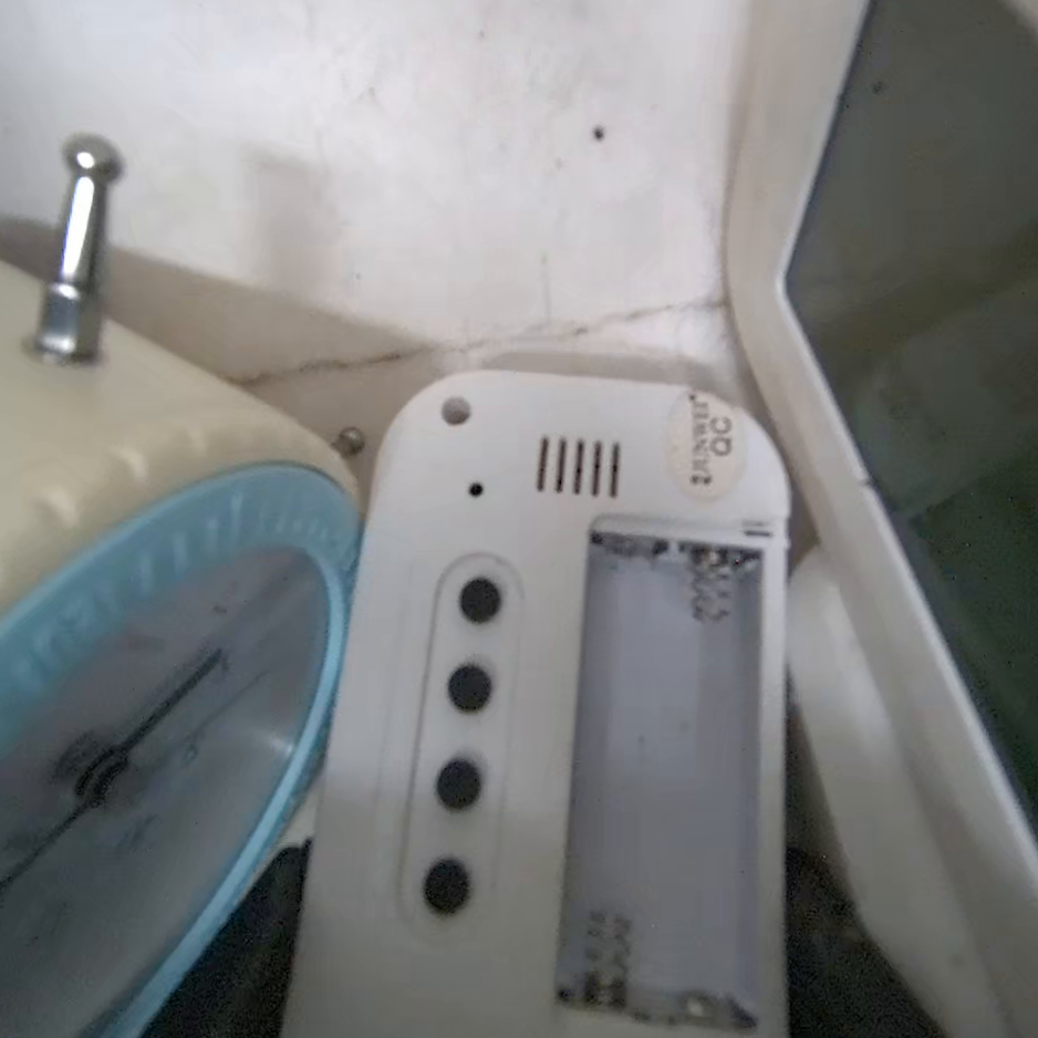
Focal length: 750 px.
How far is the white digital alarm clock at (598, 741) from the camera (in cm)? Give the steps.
Actual size ≈ 5.3 cm
Edge pixels: (329, 741), (785, 741)
Apparent size = 785 - 329 = 456 px
Depth = focal length · actual size / apparent size = 750 · 5.3 / 456 = 8.7 cm
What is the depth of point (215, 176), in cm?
8.5
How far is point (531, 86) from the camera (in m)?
0.082
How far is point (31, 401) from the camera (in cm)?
6.1
